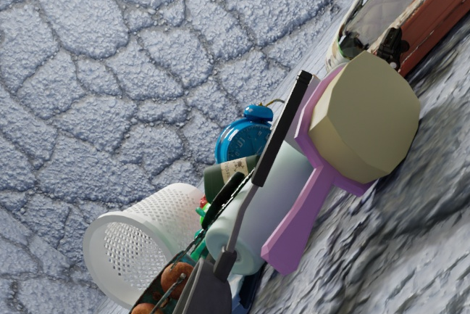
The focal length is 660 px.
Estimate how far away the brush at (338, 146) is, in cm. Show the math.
Edge pixels: (417, 97), (262, 256)
Real size across the line of sight ≈ 18.0 cm
Size in the image = sqrt((417 - 262)^2 + (256 - 97)^2) = 222 px
Distance = focal length * real size / size in the image = 660 * 18.0 / 222 = 53.5 cm
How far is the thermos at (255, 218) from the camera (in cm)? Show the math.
Edge pixels: (302, 154), (215, 260)
Real size across the line of sight ≈ 14.9 cm
Size in the image = sqrt((302 - 215)^2 + (260 - 154)^2) = 137 px
Distance = focal length * real size / size in the image = 660 * 14.9 / 137 = 71.8 cm
